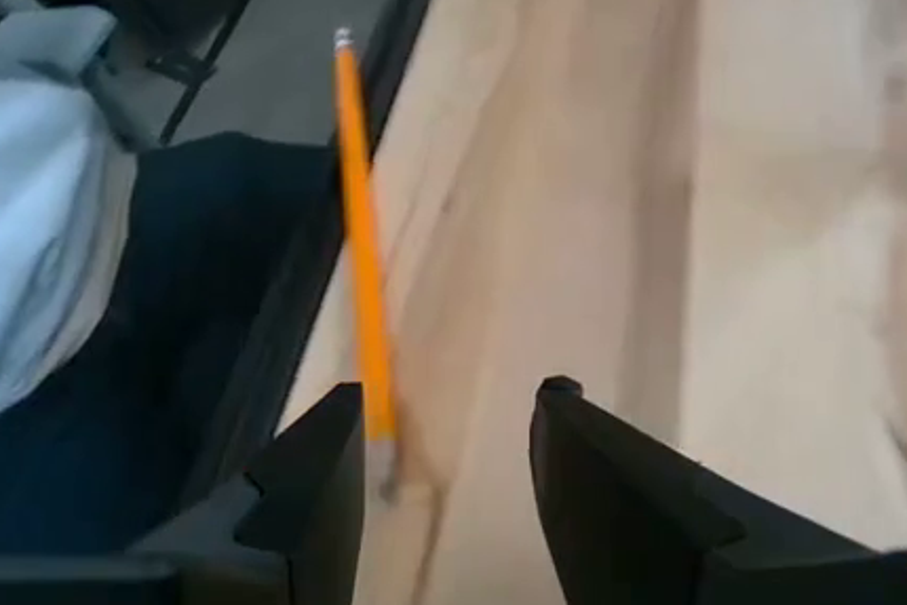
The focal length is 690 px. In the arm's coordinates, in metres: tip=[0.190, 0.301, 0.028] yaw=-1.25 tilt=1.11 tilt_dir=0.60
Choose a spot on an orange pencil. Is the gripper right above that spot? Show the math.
Orange pencil: at (380, 361)
Going straight down, the gripper lands at: (554, 508)
Gap right in the image: about -0.038 m
Gap up in the image: about 0.044 m
Image right, in the arm's axes = (cos(yaw), sin(yaw)) = (cos(-1.25), sin(-1.25)) = (0.315, -0.949)
Image up, in the arm's axes = (-sin(yaw), cos(yaw)) = (0.949, 0.315)
Move = gap right * image right + gap up * image up = -0.038 * (0.315, -0.949) + 0.044 * (0.949, 0.315) = (0.030, 0.050) m
Goal = tip + move = (0.190, 0.301) + (0.030, 0.050) = (0.220, 0.351) m
Distance to move = sqrt(0.030^2 + 0.050^2) = 0.058 m
Lined up (within 0.02 m)? 0.058 >= 0.02, so no
